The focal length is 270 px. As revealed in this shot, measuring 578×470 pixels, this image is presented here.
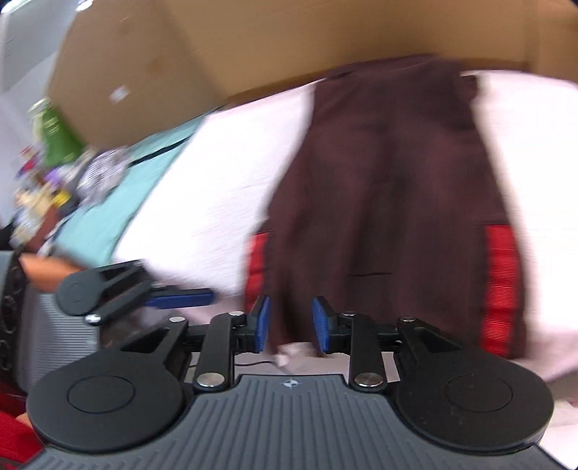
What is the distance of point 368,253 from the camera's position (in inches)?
7.15

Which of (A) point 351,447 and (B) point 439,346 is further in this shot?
(B) point 439,346

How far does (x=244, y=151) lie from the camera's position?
41.0 centimetres

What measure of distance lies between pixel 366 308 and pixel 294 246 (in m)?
0.079

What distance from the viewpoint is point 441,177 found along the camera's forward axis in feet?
0.623

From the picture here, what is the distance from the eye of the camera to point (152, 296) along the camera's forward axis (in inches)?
7.57

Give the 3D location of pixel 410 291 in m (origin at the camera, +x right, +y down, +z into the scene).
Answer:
(0.074, 0.034, 0.150)

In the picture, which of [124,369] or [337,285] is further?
[337,285]

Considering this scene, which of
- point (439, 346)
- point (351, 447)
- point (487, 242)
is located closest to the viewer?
point (351, 447)

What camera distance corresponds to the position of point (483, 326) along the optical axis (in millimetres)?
128

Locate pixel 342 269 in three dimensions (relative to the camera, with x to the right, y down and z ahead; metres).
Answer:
(0.036, 0.023, 0.178)

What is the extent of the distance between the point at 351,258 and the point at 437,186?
0.300 ft

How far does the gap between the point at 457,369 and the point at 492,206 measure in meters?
0.172

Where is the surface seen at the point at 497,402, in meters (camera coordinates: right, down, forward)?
(0.047, 0.037, 0.038)

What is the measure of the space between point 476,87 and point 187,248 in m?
0.442

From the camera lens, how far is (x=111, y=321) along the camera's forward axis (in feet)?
0.524

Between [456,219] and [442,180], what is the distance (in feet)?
0.124

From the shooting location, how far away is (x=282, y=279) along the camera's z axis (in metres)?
0.197

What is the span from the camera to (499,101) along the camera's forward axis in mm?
240

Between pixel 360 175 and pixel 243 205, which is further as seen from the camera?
pixel 243 205

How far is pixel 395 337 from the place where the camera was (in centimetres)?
8.4

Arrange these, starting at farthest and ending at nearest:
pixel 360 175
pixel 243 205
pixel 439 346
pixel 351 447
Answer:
pixel 243 205 → pixel 360 175 → pixel 439 346 → pixel 351 447

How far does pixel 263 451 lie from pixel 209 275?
0.776 ft
